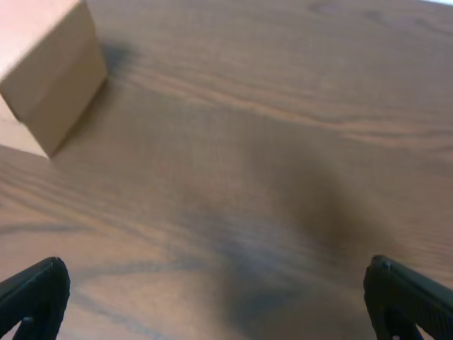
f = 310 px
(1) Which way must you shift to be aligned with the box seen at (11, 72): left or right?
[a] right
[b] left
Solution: [b] left
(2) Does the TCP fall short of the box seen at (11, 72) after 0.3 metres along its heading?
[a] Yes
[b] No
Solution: [b] No
